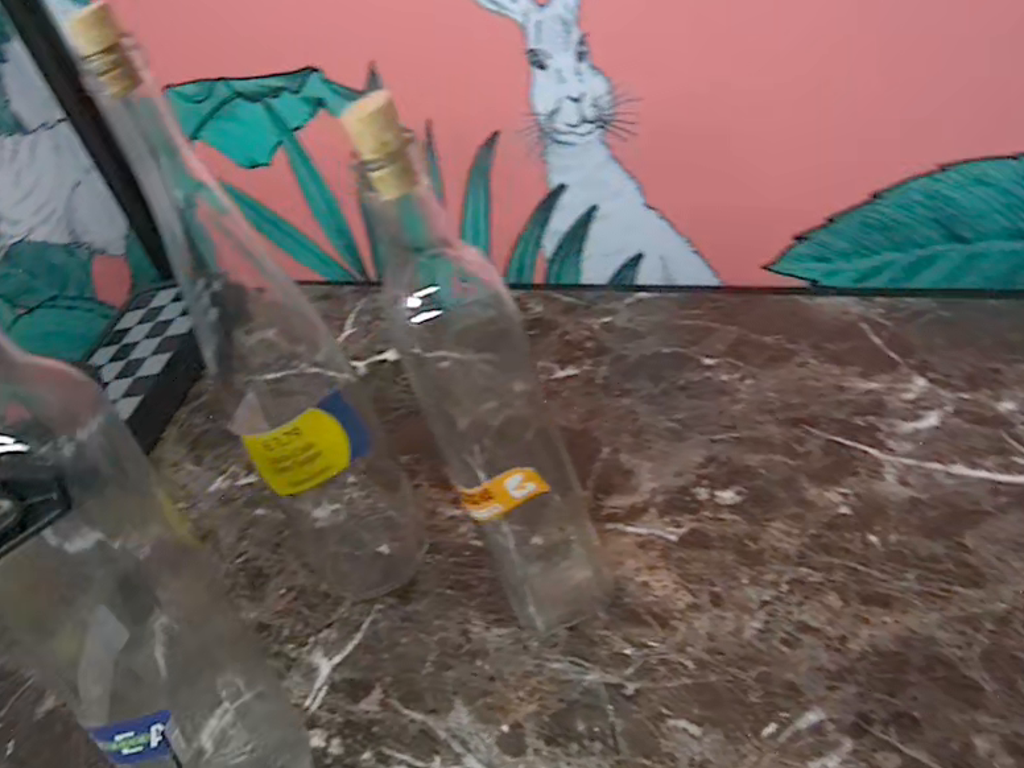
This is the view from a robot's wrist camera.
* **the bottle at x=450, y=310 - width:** 5.3cm.
